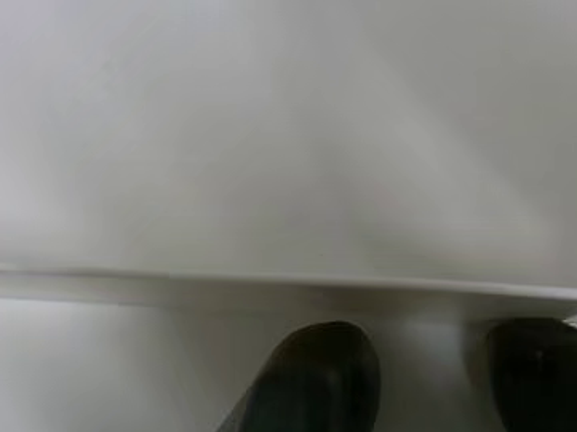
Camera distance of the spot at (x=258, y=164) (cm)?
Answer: 12.4
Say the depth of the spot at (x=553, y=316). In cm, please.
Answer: 9.3
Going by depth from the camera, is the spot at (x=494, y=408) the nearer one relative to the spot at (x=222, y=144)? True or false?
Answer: true
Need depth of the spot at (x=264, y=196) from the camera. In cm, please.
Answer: 12.1
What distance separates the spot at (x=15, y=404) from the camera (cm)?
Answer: 11.4
